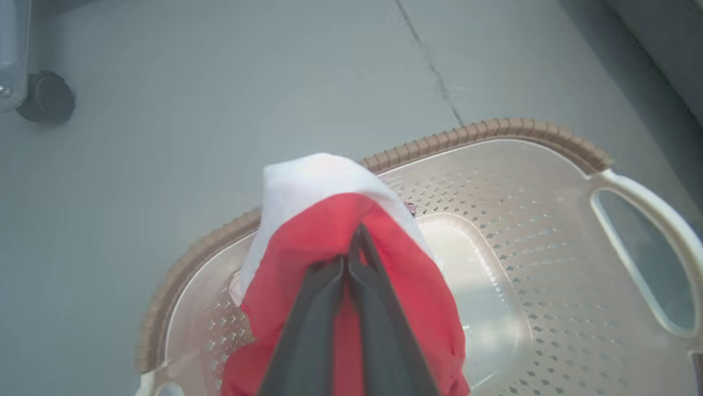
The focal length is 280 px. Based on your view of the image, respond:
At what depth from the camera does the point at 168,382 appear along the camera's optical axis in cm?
16.1

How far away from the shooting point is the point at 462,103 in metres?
0.365

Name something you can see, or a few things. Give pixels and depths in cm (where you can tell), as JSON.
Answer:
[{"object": "clothing", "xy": [403, 289]}, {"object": "basket", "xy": [501, 129], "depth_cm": 17.9}]

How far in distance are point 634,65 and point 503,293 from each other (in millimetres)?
403

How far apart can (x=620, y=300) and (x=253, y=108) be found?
1.282 ft

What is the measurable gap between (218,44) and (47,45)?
25.4cm

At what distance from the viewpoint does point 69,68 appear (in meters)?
0.369

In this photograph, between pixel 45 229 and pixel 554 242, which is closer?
pixel 554 242

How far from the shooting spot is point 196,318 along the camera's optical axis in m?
0.191

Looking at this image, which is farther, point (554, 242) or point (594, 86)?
point (594, 86)

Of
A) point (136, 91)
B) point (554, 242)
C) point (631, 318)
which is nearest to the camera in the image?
point (631, 318)

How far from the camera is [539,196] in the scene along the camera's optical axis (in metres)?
0.197

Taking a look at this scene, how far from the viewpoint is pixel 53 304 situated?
296mm

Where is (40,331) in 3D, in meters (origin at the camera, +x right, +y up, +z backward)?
(-0.348, -0.149, -0.288)

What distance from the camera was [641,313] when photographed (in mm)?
157

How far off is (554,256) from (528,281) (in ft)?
0.138

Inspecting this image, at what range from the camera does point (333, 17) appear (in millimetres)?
393

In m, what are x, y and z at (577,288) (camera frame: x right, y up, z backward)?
(0.161, -0.064, -0.193)
